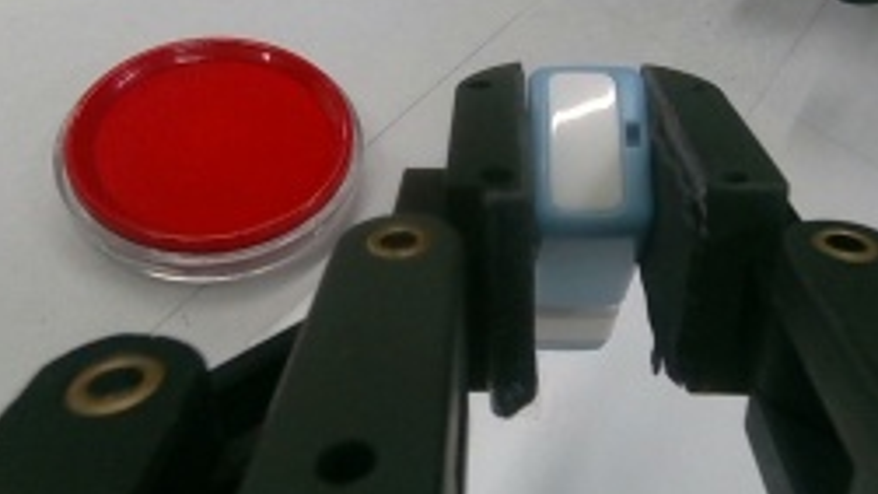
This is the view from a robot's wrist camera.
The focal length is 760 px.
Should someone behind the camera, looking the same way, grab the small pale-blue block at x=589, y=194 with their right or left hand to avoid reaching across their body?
right
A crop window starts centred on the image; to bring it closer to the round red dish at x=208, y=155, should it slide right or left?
left
